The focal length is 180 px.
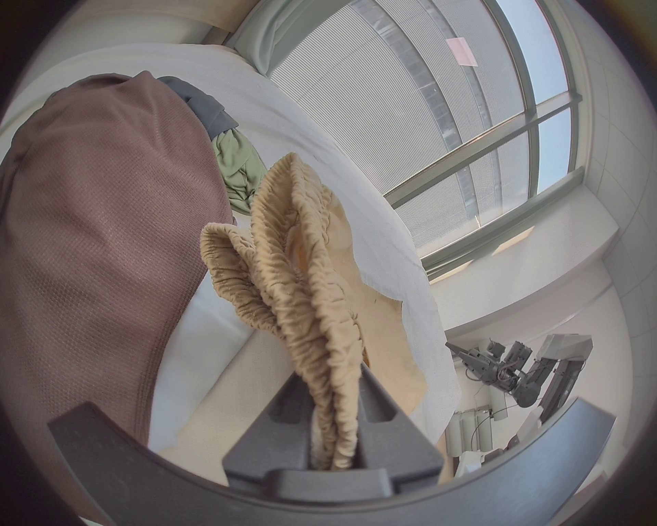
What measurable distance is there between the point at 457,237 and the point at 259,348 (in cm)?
225.4

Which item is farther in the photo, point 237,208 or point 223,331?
point 237,208

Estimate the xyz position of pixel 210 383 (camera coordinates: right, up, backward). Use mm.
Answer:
(-95, -96, -109)

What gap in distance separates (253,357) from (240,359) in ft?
0.045

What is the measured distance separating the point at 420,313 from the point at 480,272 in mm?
1660

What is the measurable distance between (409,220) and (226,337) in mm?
1770

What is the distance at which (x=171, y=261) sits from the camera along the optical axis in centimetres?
9.9

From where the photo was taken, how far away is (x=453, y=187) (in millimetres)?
1273

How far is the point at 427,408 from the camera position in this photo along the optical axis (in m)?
0.368

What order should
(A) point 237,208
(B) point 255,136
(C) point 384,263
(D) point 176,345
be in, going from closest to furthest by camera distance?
(D) point 176,345
(A) point 237,208
(B) point 255,136
(C) point 384,263

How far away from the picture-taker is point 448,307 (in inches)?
67.96

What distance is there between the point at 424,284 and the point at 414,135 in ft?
3.452

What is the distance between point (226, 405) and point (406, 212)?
1.727 meters

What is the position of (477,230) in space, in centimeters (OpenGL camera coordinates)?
(161.5, 35.2, -154.8)

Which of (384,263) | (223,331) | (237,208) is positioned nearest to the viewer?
(223,331)

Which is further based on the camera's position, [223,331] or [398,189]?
[398,189]

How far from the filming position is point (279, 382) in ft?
0.513

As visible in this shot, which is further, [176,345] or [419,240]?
[419,240]

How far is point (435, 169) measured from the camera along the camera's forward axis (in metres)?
1.197

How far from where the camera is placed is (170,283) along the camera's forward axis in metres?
0.095

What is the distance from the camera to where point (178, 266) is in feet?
0.341

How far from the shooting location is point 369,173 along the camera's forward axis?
1.278 metres

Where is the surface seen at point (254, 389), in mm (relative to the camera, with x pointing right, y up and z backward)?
(-68, -116, -134)
